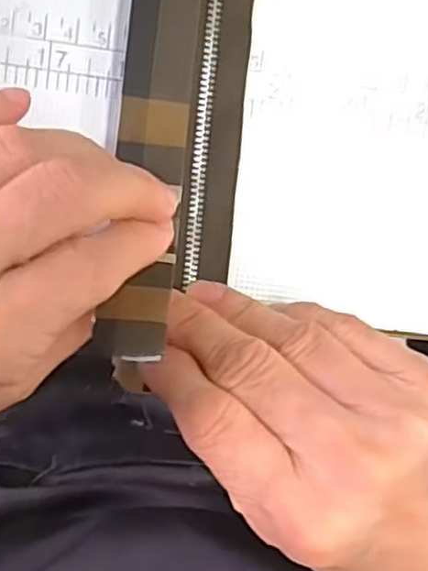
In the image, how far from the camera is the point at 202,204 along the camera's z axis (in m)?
0.23

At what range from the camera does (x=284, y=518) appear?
0.578 ft

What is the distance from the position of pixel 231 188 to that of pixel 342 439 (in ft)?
0.30

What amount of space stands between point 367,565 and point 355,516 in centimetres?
2.3

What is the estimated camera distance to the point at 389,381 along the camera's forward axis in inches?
7.64

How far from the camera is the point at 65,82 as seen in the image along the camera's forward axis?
0.22 metres

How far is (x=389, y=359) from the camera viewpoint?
201mm

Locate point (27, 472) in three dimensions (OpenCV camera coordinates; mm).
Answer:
(-94, 94, 344)

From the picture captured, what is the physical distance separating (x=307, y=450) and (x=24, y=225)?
92 millimetres

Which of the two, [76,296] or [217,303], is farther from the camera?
[217,303]

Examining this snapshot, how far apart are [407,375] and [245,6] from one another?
12.7 cm

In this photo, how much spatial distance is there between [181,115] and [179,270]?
49mm

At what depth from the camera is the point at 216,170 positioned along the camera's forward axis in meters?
0.23

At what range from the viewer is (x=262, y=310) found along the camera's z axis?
0.22m

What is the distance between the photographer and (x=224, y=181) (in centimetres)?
23.2

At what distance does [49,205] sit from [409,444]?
107mm

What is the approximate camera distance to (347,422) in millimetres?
183

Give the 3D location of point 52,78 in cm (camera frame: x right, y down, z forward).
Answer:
(-5.1, -6.5, 22.1)

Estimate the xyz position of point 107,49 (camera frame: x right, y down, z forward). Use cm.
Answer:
(-3.4, -7.5, 22.5)
